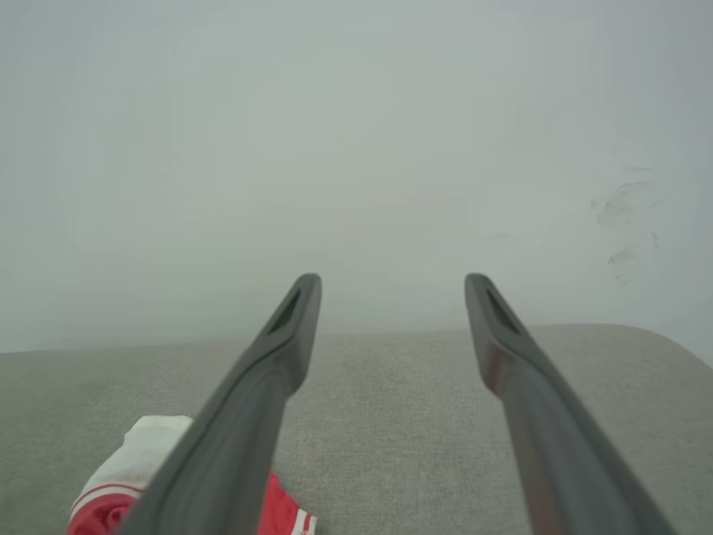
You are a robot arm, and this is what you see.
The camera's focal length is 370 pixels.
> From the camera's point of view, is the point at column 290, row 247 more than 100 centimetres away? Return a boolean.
False
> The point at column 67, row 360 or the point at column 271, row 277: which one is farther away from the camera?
The point at column 271, row 277
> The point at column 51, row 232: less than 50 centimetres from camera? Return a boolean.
False
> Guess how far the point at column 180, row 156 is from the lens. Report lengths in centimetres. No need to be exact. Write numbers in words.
Sixty-one centimetres
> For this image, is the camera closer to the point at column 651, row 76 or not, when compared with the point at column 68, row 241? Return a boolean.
True
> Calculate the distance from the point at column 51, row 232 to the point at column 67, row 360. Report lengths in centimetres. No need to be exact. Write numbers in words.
Thirty-one centimetres
